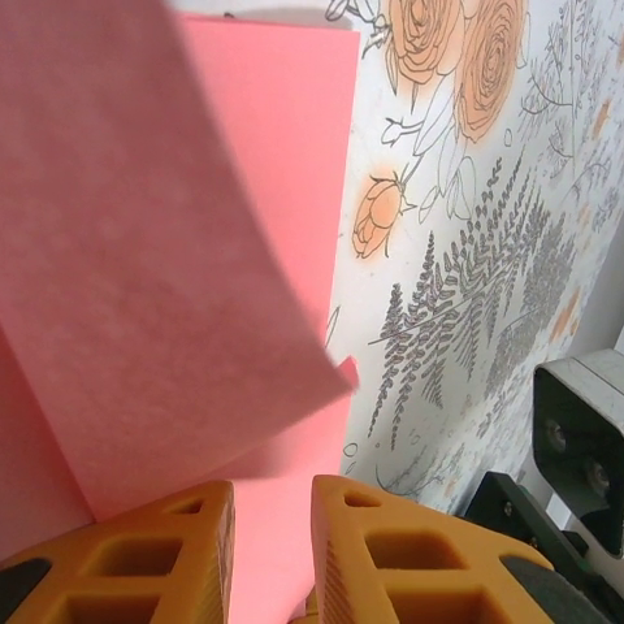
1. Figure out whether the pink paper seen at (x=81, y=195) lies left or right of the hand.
Left.
